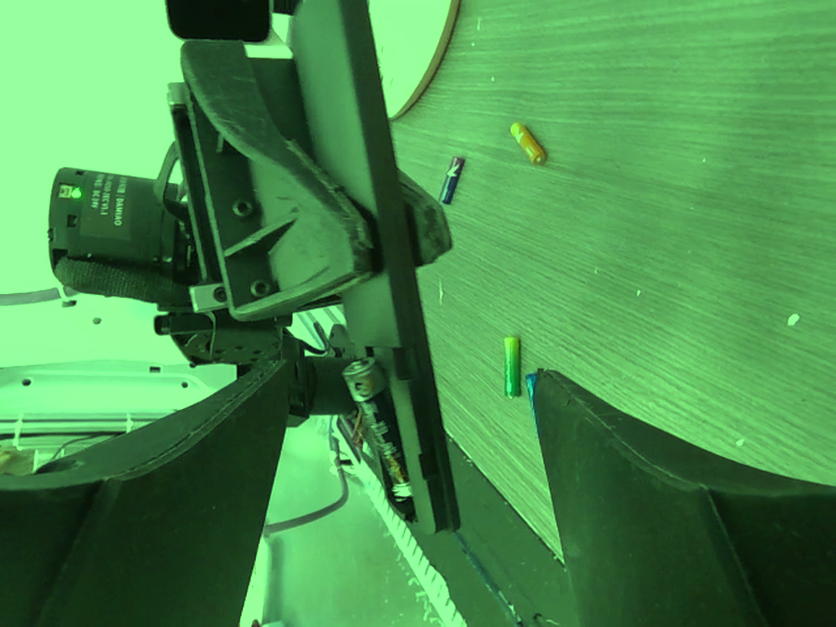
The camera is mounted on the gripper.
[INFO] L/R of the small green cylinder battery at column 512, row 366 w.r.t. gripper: right
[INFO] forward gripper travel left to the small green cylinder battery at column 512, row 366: 12.2 centimetres
